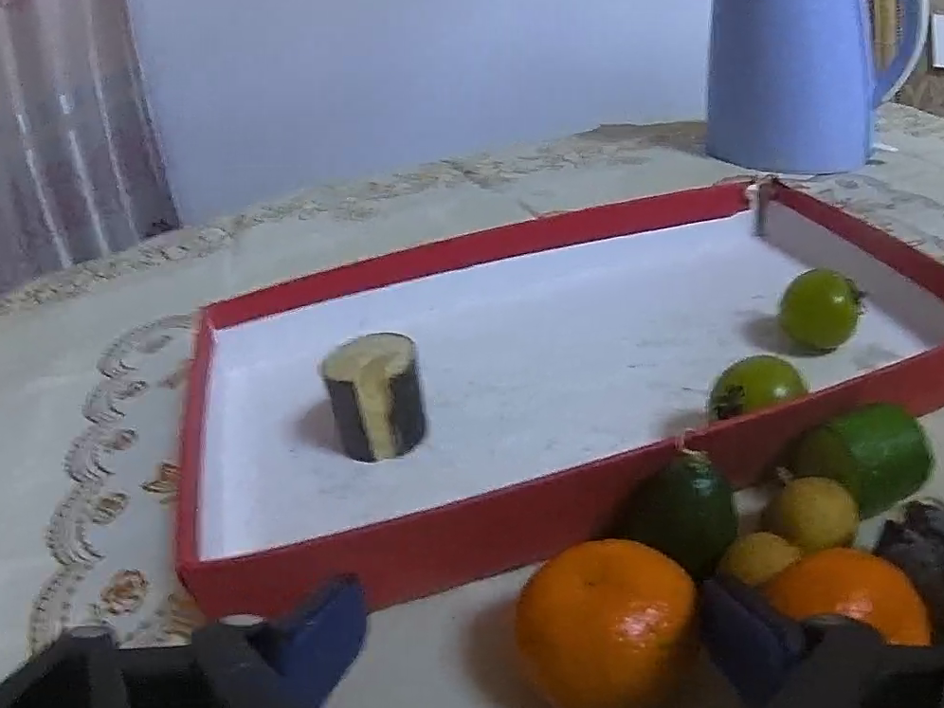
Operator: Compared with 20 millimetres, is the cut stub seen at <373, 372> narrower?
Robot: no
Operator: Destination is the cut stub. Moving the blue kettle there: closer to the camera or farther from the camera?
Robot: closer
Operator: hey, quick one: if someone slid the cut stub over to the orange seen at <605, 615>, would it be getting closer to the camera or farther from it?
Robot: closer
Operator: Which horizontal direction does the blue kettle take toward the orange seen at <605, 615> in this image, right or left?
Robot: left
